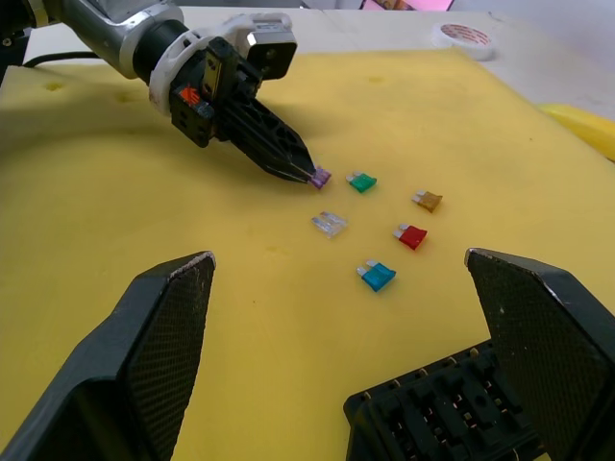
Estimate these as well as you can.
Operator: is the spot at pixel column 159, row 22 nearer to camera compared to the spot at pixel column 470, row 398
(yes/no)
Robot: no
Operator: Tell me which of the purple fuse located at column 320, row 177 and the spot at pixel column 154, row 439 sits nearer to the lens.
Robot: the spot at pixel column 154, row 439
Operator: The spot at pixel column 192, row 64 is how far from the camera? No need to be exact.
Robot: 252 millimeters
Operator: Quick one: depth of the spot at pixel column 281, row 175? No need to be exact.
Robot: 282 millimeters
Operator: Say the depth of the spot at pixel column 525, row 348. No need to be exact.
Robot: 78 millimeters
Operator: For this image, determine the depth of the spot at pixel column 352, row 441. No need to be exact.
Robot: 158 millimeters
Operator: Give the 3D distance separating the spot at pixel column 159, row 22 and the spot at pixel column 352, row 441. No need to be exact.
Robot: 283 millimeters
